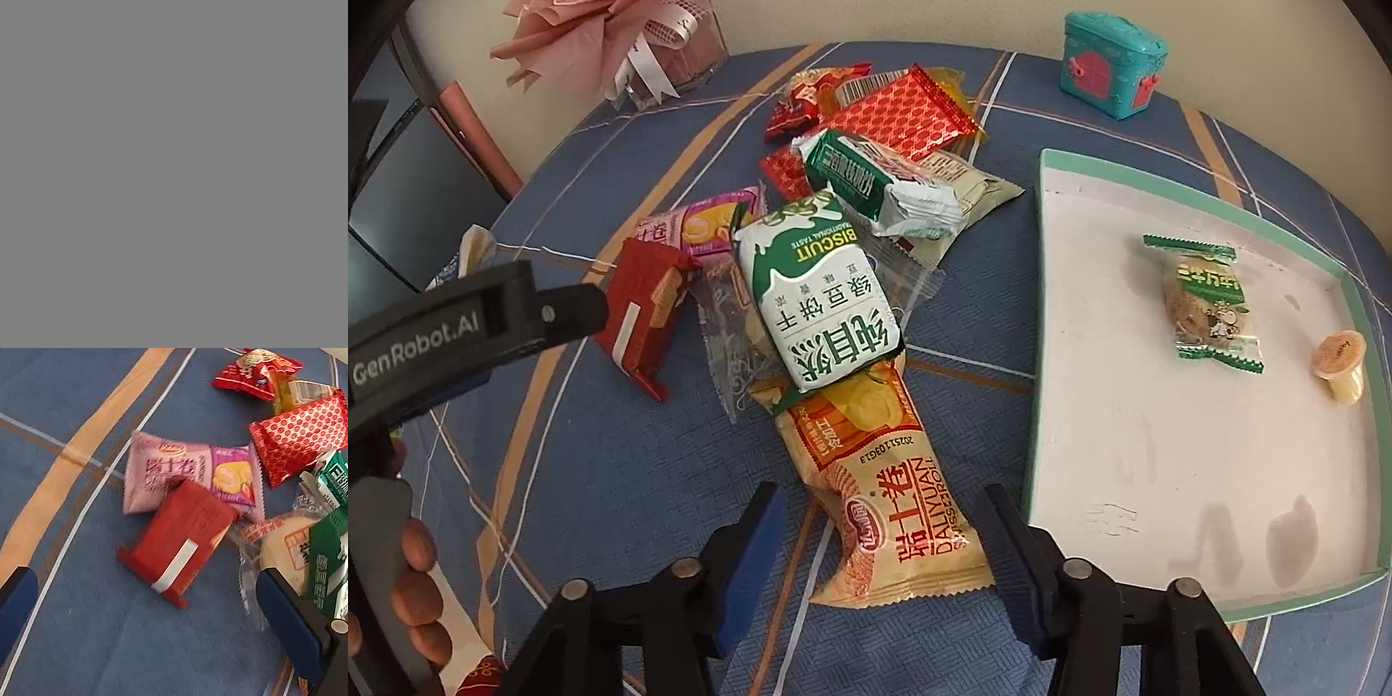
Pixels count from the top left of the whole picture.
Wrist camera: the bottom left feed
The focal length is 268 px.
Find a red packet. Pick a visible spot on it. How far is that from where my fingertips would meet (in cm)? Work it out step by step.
Where the fingertips would meet: at (144, 563), depth: about 13.1 cm
Red packet: at (181, 538), depth: about 15.5 cm
Ahead = object depth - fingertip depth = 15.5 - 13.1 = 2.4 cm
Right of the fingertips: about 2.2 cm
Down from the fingertips: about -0.9 cm
Total distance = sqrt(ahead^2 + right^2 + down^2) = sqrt(2.4^2 + 2.2^2 + (-0.9)^2) = 3.4 cm
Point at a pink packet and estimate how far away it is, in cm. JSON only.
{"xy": [168, 469], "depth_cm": 17.7}
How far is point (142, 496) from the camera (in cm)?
17.8
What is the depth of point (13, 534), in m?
0.182
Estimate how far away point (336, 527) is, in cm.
12.1
